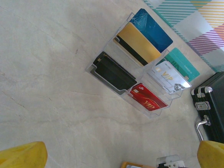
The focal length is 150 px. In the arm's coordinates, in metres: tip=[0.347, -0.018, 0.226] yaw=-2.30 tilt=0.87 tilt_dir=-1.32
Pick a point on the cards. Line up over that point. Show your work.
Cards: at (143, 34)
Spot straight below the gripper: (55, 136)
Gap right in the picture ~ 0.118 m
Gap up in the picture ~ 0.182 m
Picture right, in the arm's axes = (cos(yaw), sin(yaw)) = (cos(-2.30), sin(-2.30)) = (-0.666, -0.746)
Picture up, in the arm's axes = (-sin(yaw), cos(yaw)) = (0.746, -0.666)
Move = gap right * picture right + gap up * picture up = 0.118 * (-0.666, -0.746) + 0.182 * (0.746, -0.666) = (0.057, -0.209) m
Target = tip + move = (0.347, -0.018) + (0.057, -0.209) = (0.404, -0.227) m
Distance to move = sqrt(0.057**2 + (-0.209)**2) = 0.217 m
Lined up before the move (within 0.02 m)? 0.217 >= 0.02, so no
